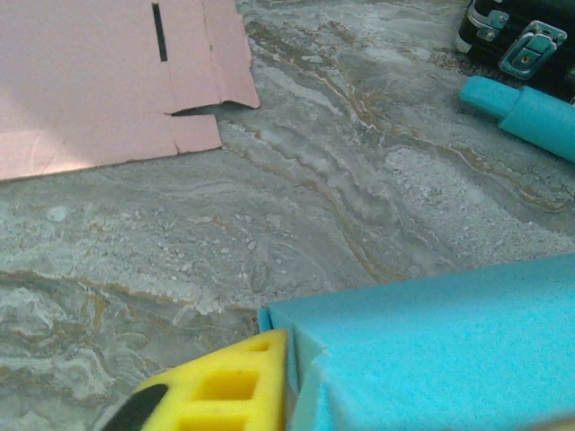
Question: What distance lies between the pink cardboard blank seen at (91,94) and the tips of the gripper? Use a full sentence.
Answer: Measured at the fingertips, my distance to the pink cardboard blank seen at (91,94) is 21.6 centimeters.

Question: lateral offset of the black case seen at (522,36) from the gripper fingers? Use a full sentence.
Answer: Measured sideways from the fingers, the position of the black case seen at (522,36) is 16.2 centimeters right.

Question: What's the camera's distance to the black case seen at (522,36)? Use a full sentence.
Answer: The estimated depth of the black case seen at (522,36) from the camera is 25.1 centimeters.

